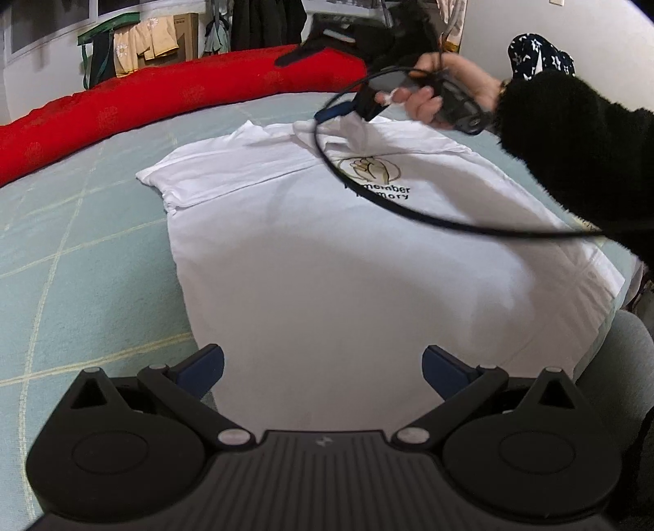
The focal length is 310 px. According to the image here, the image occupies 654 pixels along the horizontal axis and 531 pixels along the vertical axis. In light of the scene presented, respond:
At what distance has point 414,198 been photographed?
312 millimetres

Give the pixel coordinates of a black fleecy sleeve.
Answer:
(572,143)

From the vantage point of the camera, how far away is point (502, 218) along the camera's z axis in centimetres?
31.1

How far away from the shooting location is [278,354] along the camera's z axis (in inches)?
6.86

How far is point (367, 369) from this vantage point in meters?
0.172

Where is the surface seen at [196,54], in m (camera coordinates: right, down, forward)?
(-0.759, -1.312, 1.331)

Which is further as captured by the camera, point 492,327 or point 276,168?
point 276,168

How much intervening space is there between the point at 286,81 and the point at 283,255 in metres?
0.614

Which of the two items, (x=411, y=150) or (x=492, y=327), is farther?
(x=411, y=150)

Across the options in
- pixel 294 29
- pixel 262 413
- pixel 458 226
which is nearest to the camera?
pixel 262 413

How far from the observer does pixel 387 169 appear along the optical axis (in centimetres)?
35.4

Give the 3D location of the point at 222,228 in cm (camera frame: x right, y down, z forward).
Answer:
(-8.8, -4.1, 25.3)

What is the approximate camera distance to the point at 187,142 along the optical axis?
427 mm

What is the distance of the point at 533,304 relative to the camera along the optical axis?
21.9 centimetres

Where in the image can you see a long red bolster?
[122,106]

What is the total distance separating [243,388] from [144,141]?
510mm

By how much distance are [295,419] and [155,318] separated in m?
0.117

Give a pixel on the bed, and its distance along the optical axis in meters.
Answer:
(82, 253), 0.226 meters

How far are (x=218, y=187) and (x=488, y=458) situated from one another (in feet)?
1.049

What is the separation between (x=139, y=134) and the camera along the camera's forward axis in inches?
18.85
